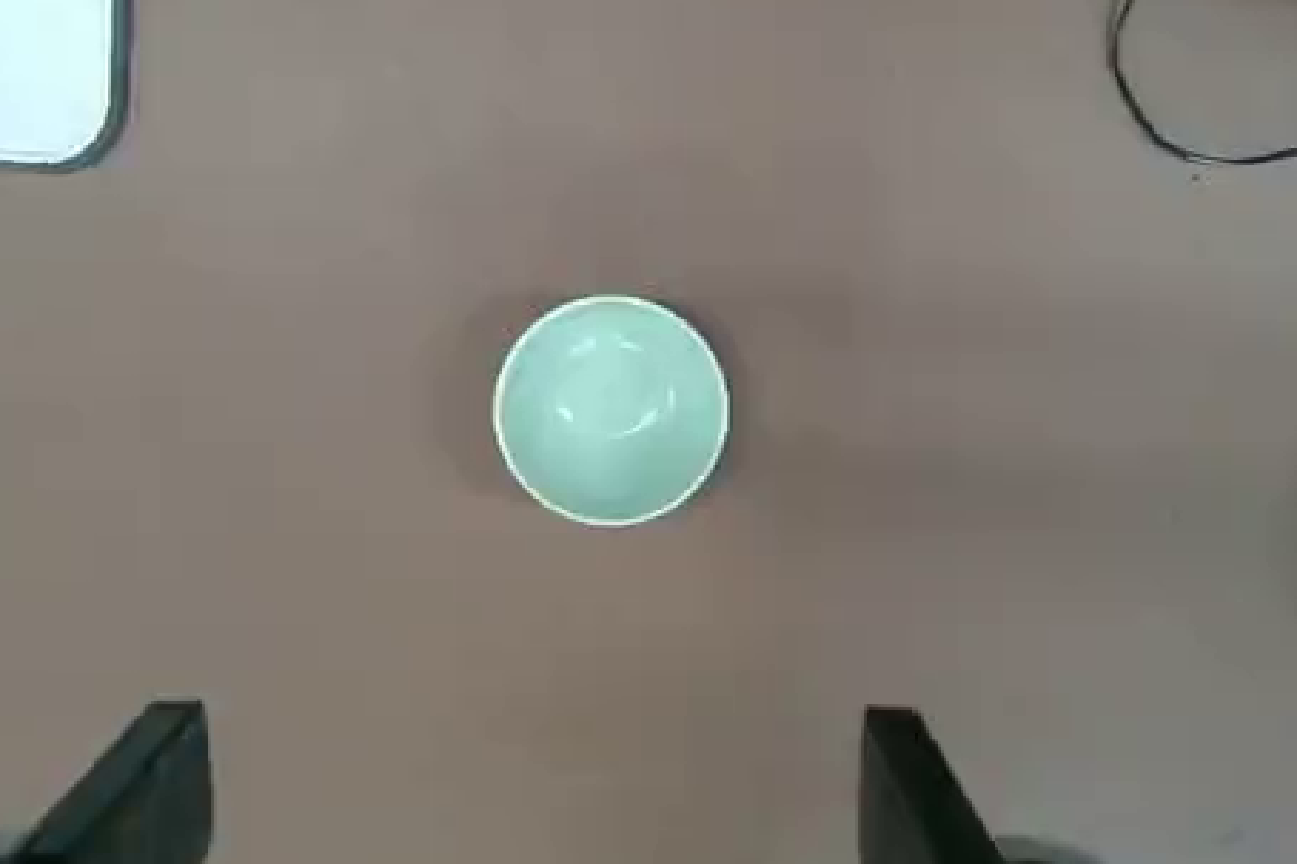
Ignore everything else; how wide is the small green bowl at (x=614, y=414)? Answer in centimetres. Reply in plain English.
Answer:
The small green bowl at (x=614, y=414) is approximately 12.4 cm in width.
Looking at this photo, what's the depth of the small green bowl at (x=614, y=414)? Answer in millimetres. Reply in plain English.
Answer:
The small green bowl at (x=614, y=414) sits 606 mm from the camera.
